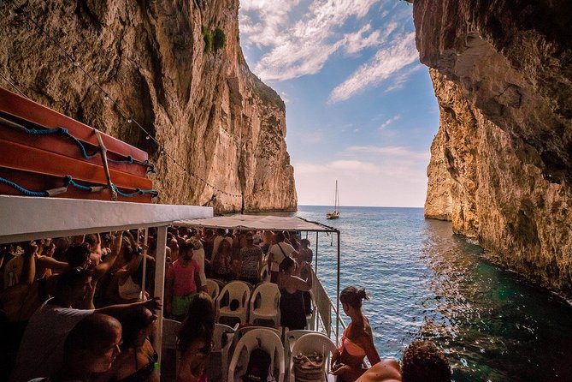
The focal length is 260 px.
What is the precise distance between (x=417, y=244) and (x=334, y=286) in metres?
20.6

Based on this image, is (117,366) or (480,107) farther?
(480,107)

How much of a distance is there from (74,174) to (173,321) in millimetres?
2394

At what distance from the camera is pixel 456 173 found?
99.7ft

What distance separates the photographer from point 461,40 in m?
8.46

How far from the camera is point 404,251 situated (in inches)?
1025

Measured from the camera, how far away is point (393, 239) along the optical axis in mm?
36375

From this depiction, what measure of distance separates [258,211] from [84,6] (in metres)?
56.7

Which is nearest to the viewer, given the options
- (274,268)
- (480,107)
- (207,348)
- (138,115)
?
(207,348)

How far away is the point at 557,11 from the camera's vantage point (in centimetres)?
502

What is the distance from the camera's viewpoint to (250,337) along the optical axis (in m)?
3.29

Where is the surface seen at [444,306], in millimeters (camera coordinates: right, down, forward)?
(6521, 4741, 10633)

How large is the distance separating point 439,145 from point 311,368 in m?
60.8

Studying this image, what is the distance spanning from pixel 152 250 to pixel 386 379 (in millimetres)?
5231

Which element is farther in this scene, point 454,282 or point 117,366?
point 454,282

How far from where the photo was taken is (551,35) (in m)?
5.23

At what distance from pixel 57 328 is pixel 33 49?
8.68 meters

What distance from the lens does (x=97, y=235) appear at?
440 cm

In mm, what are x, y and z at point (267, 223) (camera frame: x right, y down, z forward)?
(-377, 642, 5164)

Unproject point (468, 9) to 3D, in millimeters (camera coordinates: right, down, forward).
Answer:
(5224, -5187, 7398)

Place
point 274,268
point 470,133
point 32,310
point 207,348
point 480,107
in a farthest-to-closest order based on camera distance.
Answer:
point 470,133 > point 480,107 > point 274,268 > point 32,310 > point 207,348

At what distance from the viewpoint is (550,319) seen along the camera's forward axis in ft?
29.2

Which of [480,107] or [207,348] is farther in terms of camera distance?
[480,107]
